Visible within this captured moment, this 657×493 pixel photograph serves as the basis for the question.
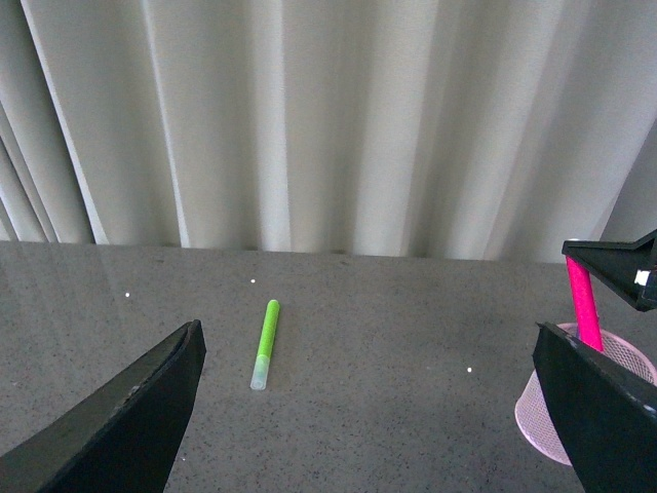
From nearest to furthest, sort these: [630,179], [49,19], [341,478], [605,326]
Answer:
[341,478], [49,19], [605,326], [630,179]

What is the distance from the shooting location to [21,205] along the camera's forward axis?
24.56 inches

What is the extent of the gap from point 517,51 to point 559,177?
0.218 meters

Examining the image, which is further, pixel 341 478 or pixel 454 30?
pixel 454 30

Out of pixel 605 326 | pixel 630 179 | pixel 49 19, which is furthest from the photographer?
pixel 630 179

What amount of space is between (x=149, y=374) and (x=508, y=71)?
0.563 metres

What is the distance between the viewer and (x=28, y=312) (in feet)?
1.687

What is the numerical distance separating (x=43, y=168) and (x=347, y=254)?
470 millimetres

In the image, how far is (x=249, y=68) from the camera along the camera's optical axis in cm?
53.2

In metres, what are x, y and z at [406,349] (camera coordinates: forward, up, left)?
(0.486, -0.115, -0.092)

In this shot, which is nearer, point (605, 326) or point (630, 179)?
point (605, 326)

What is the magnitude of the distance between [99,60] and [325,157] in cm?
31.7

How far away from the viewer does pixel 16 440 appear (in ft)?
1.216

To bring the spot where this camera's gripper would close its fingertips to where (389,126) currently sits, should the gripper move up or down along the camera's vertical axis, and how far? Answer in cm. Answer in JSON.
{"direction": "up", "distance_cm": 18.8}

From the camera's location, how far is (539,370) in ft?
0.324

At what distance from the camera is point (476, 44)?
1.740 ft

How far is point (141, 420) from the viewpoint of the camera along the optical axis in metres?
0.072

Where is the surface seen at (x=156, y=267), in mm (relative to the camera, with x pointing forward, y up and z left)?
(609, -23, 256)

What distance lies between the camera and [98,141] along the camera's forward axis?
56.4 cm

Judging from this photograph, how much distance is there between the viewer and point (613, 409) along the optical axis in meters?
0.075

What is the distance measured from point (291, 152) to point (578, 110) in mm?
407

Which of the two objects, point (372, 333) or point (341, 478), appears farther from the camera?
point (372, 333)

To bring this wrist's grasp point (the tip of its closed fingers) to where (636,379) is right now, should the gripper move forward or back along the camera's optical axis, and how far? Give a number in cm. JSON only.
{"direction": "back", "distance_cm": 2.4}

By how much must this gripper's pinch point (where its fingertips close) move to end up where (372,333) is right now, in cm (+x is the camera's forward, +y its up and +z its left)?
(40.6, -7.9, -4.5)

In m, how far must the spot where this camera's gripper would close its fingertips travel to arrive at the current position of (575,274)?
0.260

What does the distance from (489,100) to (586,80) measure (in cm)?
13.9

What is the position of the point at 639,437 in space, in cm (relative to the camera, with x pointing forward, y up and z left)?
(7.0, -3.2, -5.4)
